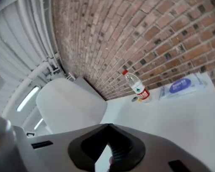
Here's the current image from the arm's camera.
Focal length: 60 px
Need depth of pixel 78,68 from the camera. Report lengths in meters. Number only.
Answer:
1.289
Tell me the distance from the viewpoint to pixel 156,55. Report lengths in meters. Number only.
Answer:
0.344
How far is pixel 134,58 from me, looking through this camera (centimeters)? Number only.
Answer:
46.8
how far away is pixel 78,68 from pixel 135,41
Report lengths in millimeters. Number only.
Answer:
1219
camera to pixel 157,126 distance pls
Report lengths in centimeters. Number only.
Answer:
17.5
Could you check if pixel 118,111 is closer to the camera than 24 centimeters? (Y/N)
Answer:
N
